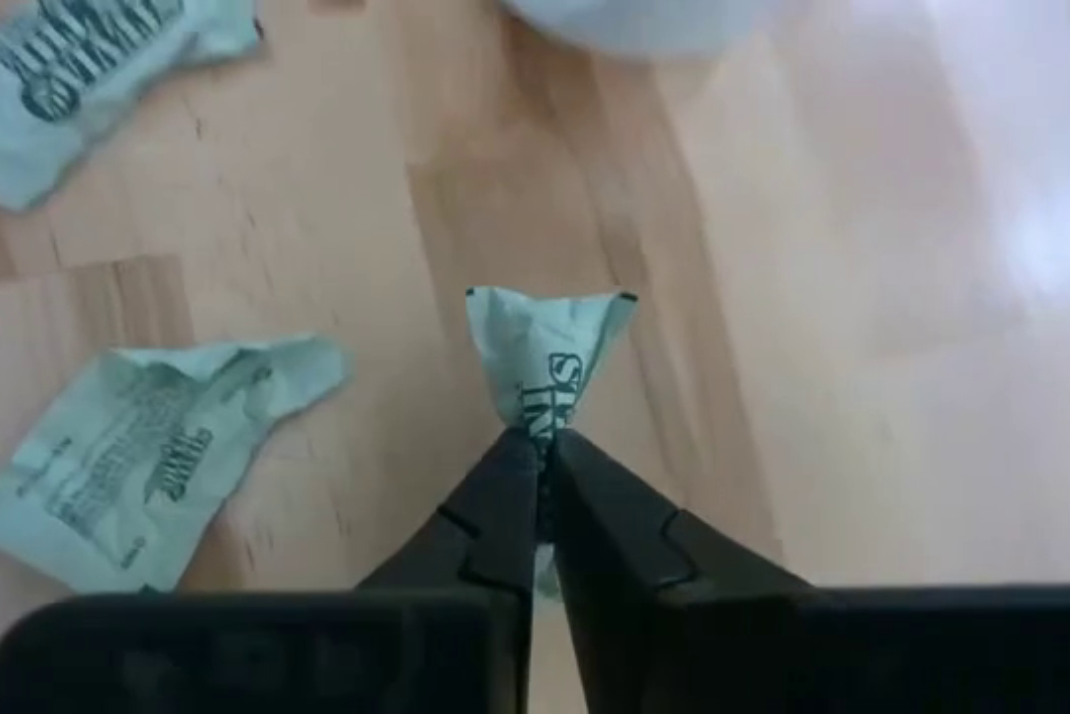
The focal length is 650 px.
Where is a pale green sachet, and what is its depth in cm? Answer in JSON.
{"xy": [98, 504], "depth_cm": 10.2}
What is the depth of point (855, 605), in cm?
3.6
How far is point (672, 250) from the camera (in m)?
0.133
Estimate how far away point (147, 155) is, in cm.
11.8
